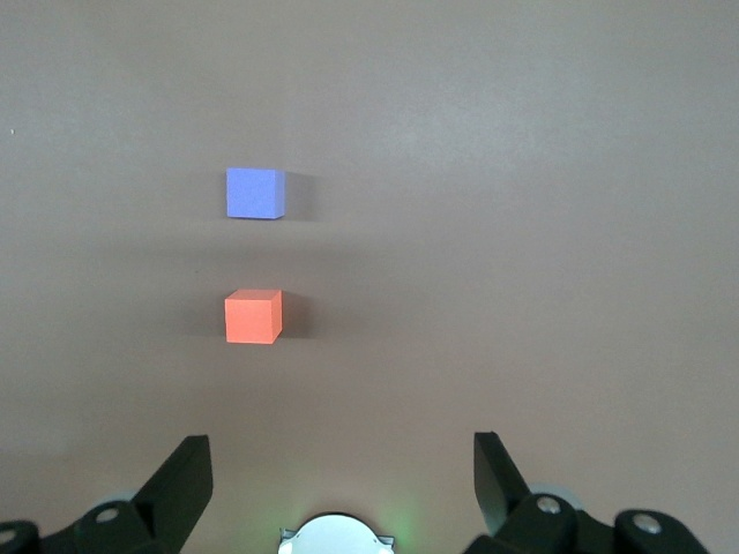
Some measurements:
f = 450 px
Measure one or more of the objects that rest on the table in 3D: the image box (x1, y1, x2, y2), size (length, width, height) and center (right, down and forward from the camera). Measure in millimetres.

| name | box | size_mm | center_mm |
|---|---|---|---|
| blue cube | [226, 167, 285, 219] | [70, 62, 60] | [-142, -110, 584] |
| orange cube | [225, 290, 283, 344] | [71, 64, 61] | [-154, 48, 619] |

